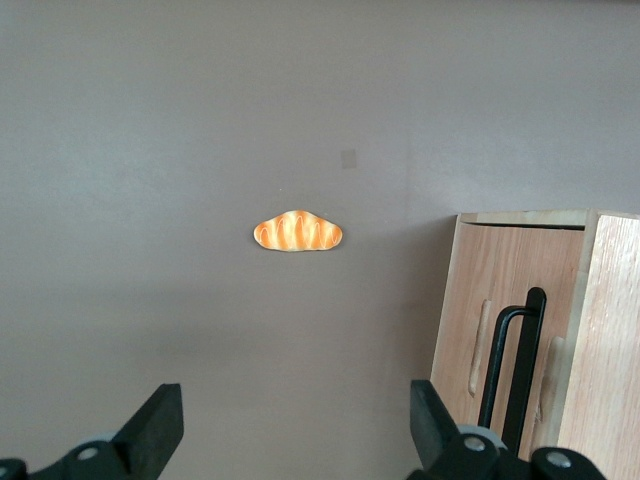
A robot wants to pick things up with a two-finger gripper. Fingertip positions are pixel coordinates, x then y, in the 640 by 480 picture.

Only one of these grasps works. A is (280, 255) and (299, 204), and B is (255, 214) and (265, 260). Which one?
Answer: A

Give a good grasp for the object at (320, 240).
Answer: [[297, 205], [298, 256]]

